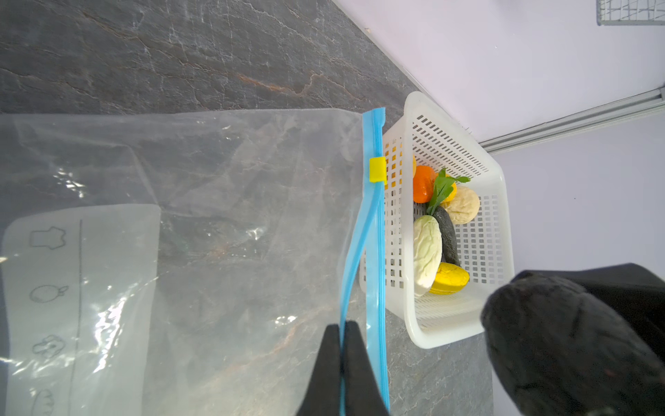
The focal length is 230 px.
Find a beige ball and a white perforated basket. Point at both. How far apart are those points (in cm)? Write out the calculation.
Beige ball: pixel (462, 208), depth ≈ 44.1 cm
White perforated basket: pixel (442, 318), depth ≈ 29.7 cm
Difference across the image ≈ 16.4 cm
Depth difference = 44.1 − 29.7 = 14.4 cm
Total distance = √(difference across the image² + depth difference²) = √(16.4² + 14.4²) = 21.8 cm
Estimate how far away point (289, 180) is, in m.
0.269
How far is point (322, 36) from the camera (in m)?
0.335
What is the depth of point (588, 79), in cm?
50.0
